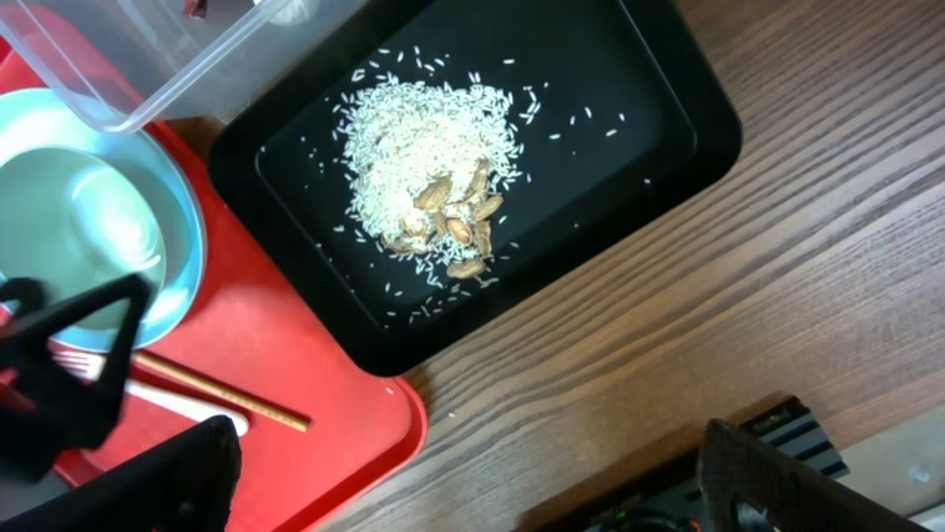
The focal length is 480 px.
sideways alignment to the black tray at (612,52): Right by 8.4 cm.
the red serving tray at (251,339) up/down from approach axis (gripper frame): Down by 13.1 cm.
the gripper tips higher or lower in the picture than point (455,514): Higher.
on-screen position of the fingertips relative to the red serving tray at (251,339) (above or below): Below.
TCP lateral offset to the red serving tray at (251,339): Left by 16.6 cm.
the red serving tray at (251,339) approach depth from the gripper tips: 23.4 cm.
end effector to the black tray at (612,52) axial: 23.9 cm.
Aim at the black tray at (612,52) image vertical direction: Up.
